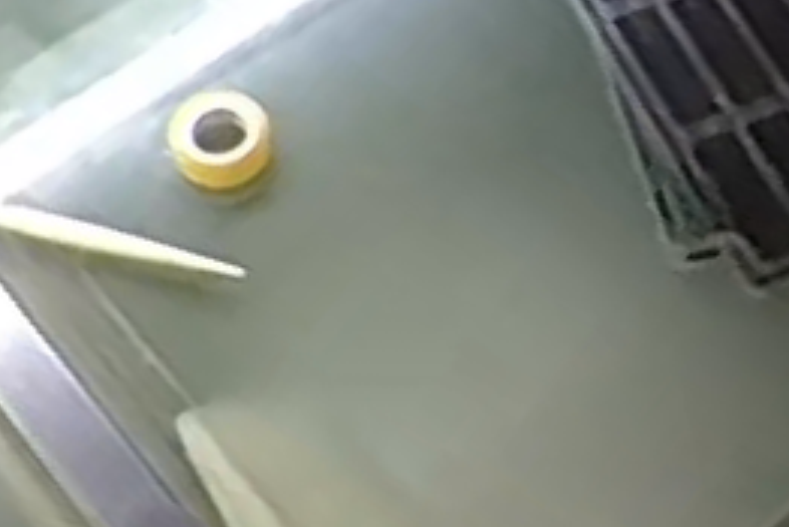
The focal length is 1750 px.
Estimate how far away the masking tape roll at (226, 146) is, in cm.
77.3
